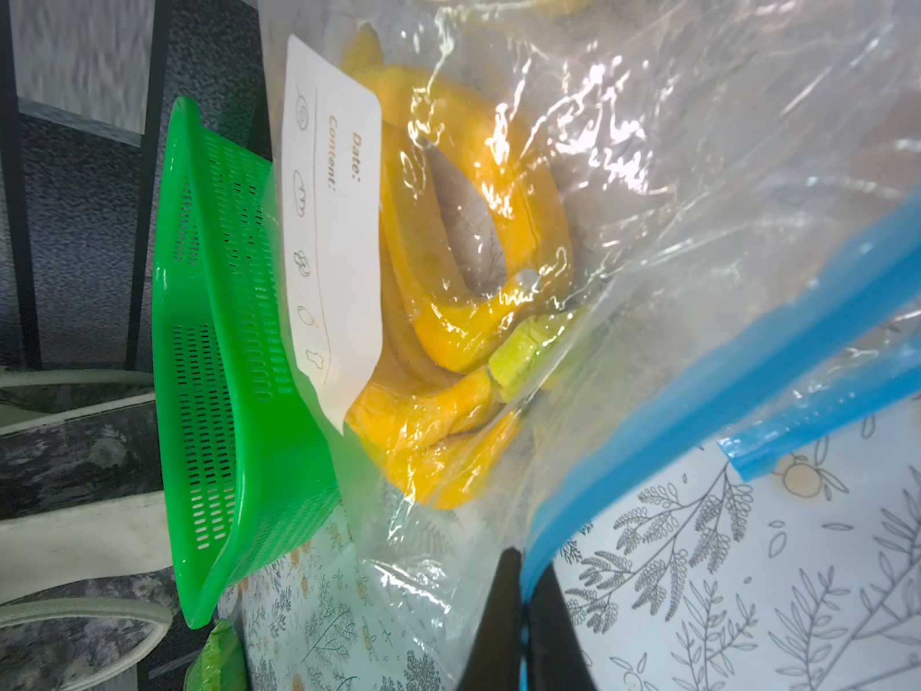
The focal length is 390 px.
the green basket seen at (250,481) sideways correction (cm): 14.2 to the left
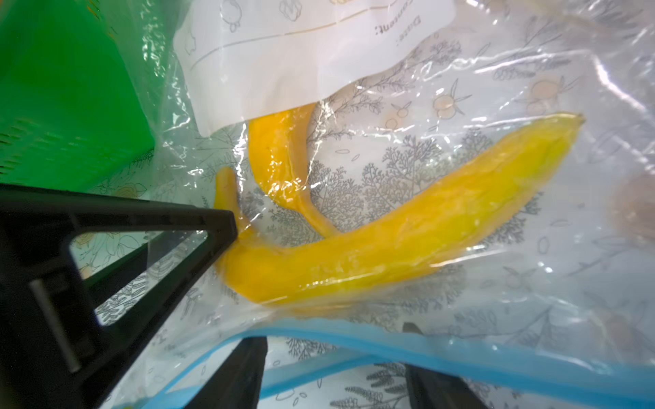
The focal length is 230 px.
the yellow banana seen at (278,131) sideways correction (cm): 3.0 to the left
